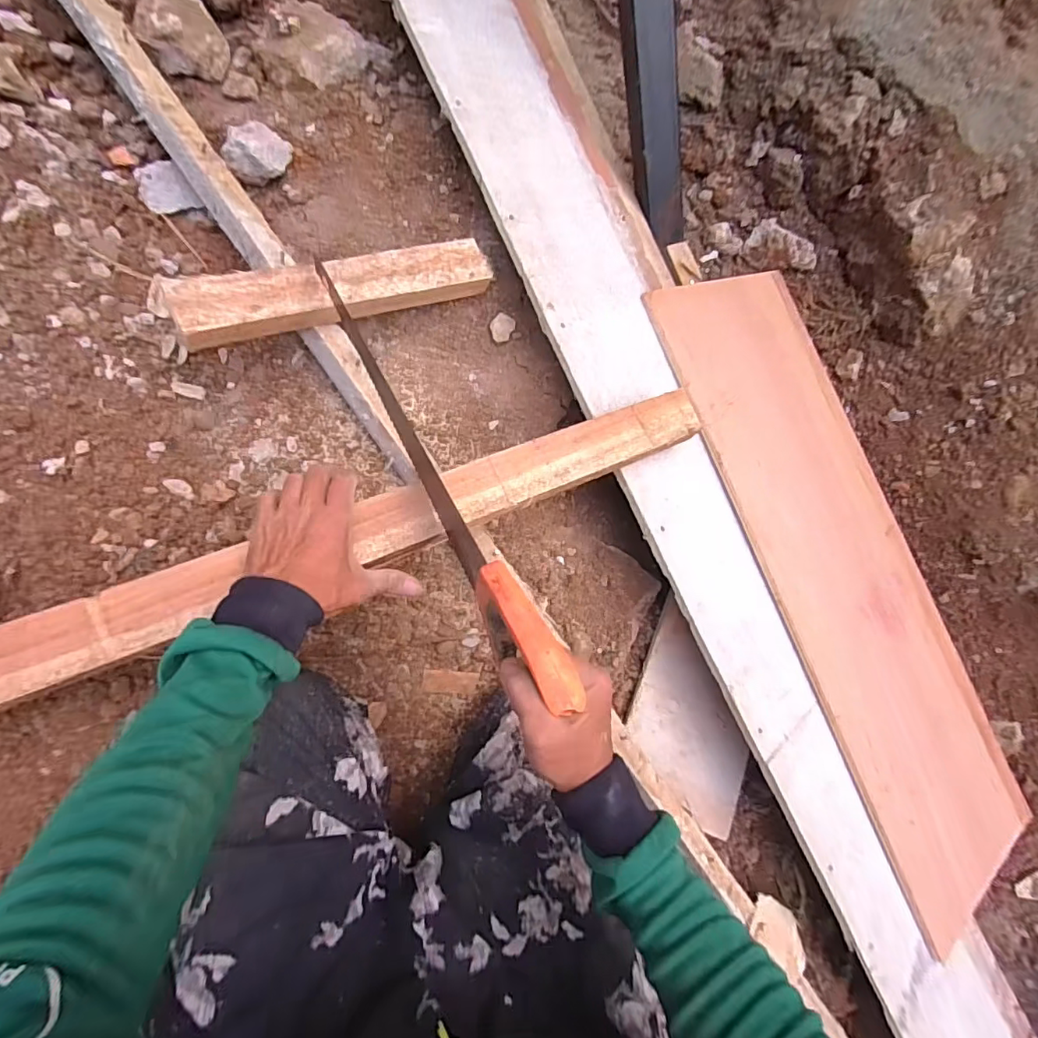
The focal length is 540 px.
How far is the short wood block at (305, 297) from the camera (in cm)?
61.1
